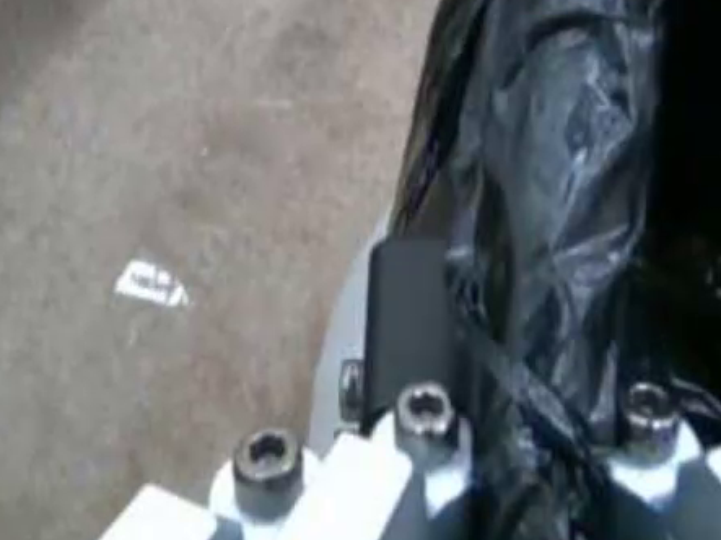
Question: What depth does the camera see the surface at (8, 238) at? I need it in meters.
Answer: about 0.548 meters

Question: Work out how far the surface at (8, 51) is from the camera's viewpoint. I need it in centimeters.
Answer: about 61.4 centimeters

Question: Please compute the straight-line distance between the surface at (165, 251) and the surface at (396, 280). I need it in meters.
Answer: about 0.487 meters

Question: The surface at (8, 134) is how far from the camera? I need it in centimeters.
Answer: about 58.3 centimeters

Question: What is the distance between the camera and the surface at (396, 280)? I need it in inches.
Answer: about 4.4 inches

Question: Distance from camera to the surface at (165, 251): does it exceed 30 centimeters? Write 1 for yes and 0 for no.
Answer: 1

